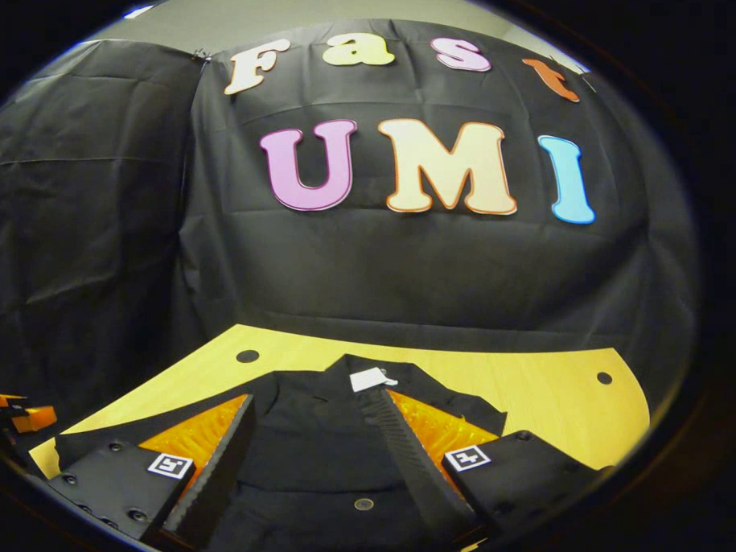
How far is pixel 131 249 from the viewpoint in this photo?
0.535m

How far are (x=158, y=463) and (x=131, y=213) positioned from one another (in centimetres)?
82.0

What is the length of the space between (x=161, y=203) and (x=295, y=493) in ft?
3.027

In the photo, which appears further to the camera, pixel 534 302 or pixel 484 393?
pixel 534 302

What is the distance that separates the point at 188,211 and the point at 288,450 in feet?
2.906

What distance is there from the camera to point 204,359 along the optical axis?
0.472 m

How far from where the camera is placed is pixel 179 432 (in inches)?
2.87

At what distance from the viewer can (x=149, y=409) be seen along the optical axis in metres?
0.273

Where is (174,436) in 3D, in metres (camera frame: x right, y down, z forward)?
(-0.078, 0.076, 0.069)

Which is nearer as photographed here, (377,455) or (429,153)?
(377,455)

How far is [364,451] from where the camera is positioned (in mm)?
275

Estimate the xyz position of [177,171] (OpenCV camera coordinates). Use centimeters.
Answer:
(-61.6, -44.1, 67.3)

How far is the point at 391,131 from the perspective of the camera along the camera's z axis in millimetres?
657

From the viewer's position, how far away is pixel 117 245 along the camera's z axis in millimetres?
480

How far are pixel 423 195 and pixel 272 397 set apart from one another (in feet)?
2.120

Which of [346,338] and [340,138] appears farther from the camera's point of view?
[346,338]

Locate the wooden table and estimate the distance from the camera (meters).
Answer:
(524, 393), 0.387 meters

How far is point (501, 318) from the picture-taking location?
709mm
